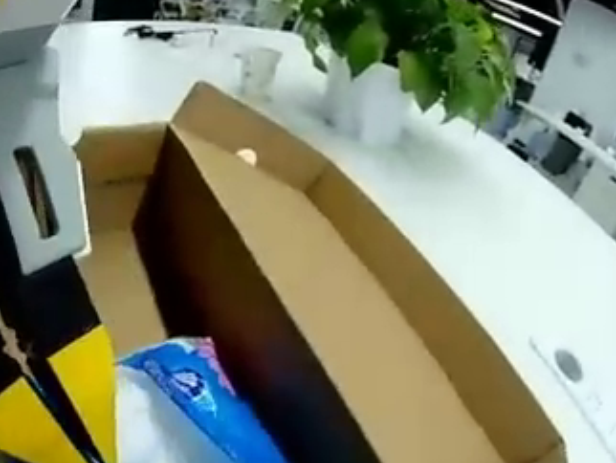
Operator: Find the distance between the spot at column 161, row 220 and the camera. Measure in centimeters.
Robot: About 27.1 centimeters
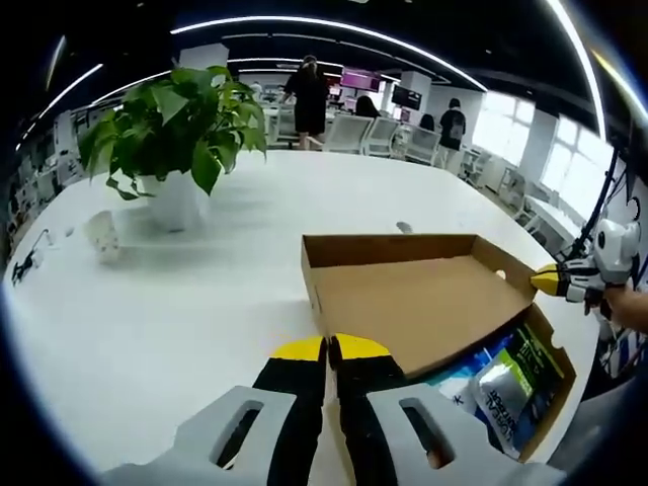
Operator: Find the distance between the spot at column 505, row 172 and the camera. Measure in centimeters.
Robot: About 350.5 centimeters
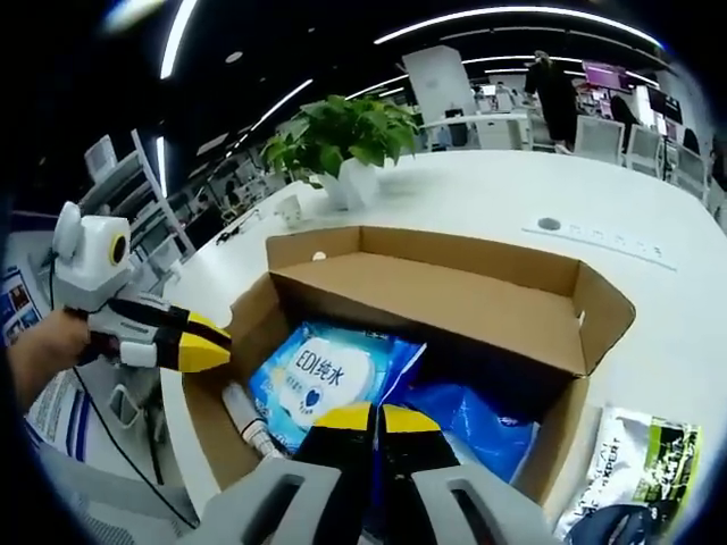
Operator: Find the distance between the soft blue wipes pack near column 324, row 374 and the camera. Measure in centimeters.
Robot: About 17.0 centimeters
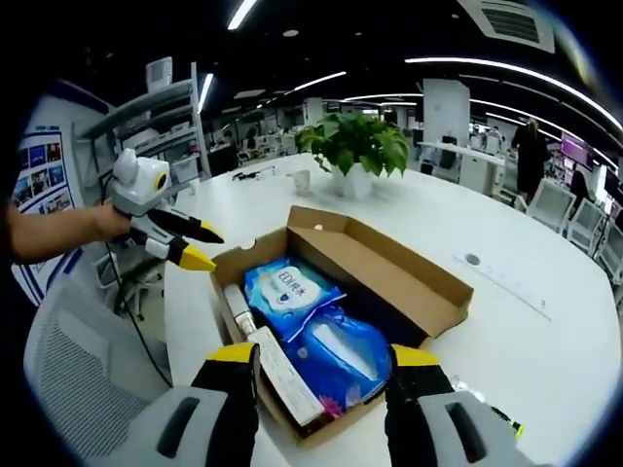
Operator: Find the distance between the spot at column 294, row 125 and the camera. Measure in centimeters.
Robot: About 572.7 centimeters
